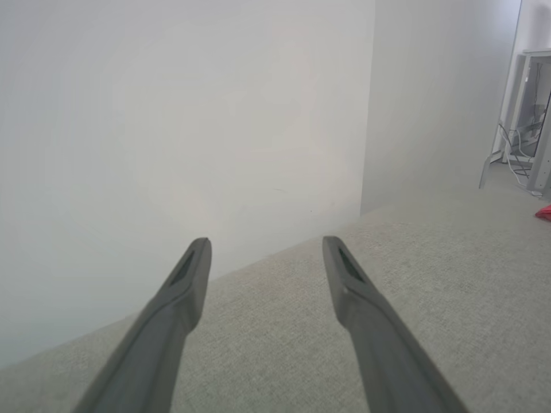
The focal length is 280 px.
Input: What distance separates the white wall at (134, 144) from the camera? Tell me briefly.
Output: Roughly 36.1 centimeters from the viewpoint.
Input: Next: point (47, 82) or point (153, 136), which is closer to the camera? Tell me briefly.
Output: Point (47, 82), I think.
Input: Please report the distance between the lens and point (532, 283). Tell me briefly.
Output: Estimated at 23.6 centimeters.
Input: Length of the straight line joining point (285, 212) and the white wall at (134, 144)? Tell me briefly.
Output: 29.4 centimeters or so.
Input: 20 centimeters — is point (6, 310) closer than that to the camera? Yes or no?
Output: no
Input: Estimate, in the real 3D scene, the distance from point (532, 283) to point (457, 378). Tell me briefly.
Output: Estimated: 14.6 centimeters.
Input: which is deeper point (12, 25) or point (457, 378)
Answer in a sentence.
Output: Point (12, 25) is farther.
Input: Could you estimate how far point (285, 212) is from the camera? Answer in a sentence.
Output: The camera is 55.4 centimeters from point (285, 212).
